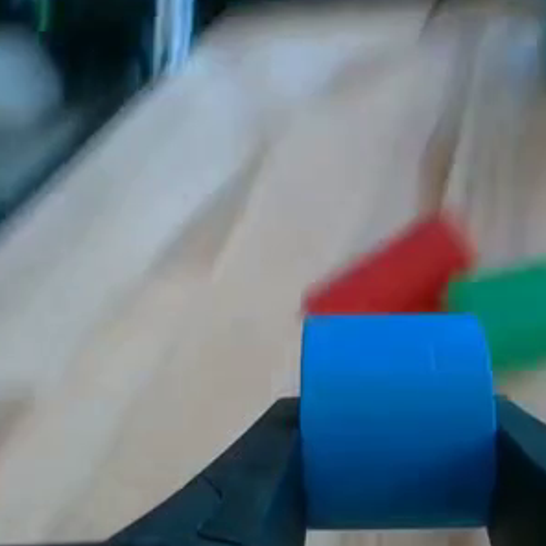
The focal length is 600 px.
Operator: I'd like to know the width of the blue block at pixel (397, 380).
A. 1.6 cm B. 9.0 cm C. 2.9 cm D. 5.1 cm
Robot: C
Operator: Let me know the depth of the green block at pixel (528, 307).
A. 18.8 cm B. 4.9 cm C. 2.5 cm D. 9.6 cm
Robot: A
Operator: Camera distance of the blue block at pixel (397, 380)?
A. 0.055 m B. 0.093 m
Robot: B
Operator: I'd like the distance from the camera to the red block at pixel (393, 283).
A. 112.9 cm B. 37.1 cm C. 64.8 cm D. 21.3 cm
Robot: D
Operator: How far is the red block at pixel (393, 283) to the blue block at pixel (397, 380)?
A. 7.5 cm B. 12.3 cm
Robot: B
